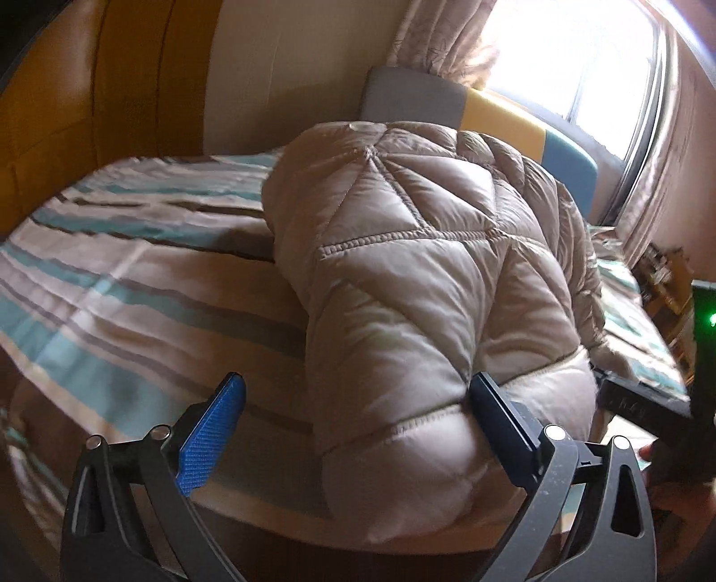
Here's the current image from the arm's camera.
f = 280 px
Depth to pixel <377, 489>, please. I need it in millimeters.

69 millimeters

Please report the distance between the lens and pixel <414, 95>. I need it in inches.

31.4 inches

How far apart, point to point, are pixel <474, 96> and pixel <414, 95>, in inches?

9.3 inches

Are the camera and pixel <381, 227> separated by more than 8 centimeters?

yes

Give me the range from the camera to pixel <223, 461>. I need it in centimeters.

11.1 centimeters

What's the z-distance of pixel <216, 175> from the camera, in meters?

0.360 meters

